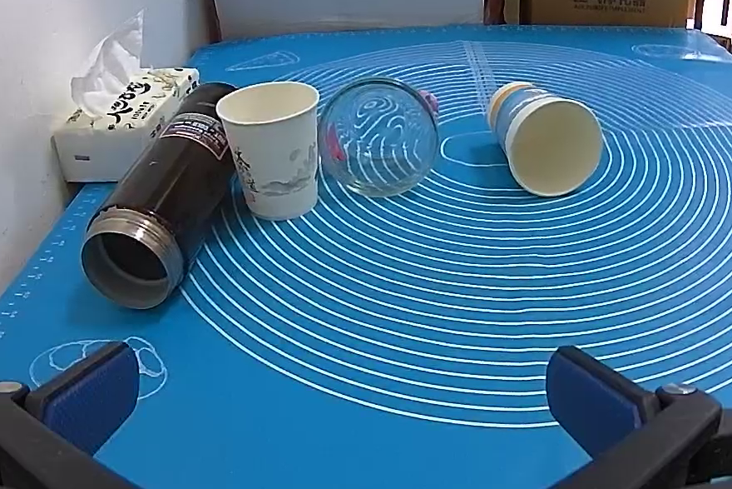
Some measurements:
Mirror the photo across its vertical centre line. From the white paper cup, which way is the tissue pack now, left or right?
Right
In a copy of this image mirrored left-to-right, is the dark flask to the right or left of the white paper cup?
Right
